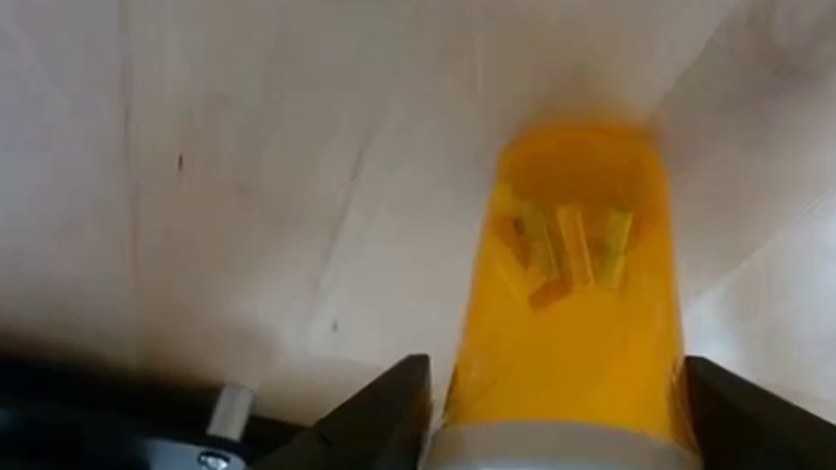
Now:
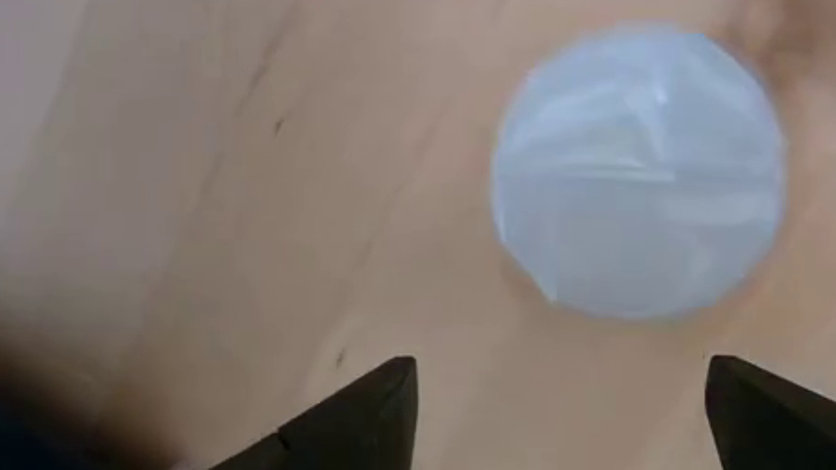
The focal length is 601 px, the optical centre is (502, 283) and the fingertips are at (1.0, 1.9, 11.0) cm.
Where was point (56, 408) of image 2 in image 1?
[101, 368]
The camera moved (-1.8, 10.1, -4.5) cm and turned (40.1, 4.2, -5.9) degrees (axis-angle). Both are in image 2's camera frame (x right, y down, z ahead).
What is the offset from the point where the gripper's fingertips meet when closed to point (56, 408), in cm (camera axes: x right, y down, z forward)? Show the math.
Match in image 1: (101, 368)
Lens distortion: small
With the camera's turn undone = (101, 368) rotated by (-40.1, -4.2, 5.9) degrees = (-214, 900)
Disparity in y = 900 − 408 = 492 px
Pixels from centre = 900 − 283 = 617 px
Depth = (focal length × move down − pixels from centre × move ahead) / disparity = (601 × 10.1 − 617 × (-4.5)) / 492 = (6070.1 − (-2776.5)) / 492 = 8846.6 / 492 = 18.0 cm
Right of the camera ≈ -13.6 cm
Down from the camera ≈ 3.8 cm
From the fingertips = (right, down, depth) − fingertips = (-13.6, 3.8, 18.0) − (1.0, 1.9, 11.0) = (-14.6, 1.9, 7.0) cm
Would the fingertips close on that exact spot? no
